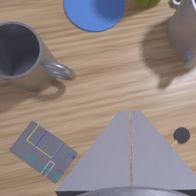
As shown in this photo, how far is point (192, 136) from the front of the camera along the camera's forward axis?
32.9 centimetres

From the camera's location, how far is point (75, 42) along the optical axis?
35.9 cm

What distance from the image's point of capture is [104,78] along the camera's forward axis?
0.35 m

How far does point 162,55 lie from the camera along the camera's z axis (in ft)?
1.15

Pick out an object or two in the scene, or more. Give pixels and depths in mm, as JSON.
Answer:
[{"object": "coaster", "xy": [94, 3], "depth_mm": 364}, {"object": "mug", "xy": [19, 56], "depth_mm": 353}, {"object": "key", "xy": [181, 136], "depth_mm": 327}, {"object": "card", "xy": [43, 152], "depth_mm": 335}]

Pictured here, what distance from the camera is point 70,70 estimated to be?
0.28 metres

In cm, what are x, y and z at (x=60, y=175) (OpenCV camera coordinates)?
(-5.5, 11.4, 32.9)

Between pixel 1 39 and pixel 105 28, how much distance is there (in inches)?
6.01

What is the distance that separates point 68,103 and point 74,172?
25.0 cm

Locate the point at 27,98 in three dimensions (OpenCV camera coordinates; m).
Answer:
(-0.106, 0.000, 0.349)

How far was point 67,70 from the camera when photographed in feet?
0.92

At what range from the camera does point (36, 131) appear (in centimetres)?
34.0

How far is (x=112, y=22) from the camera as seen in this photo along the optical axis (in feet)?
1.17
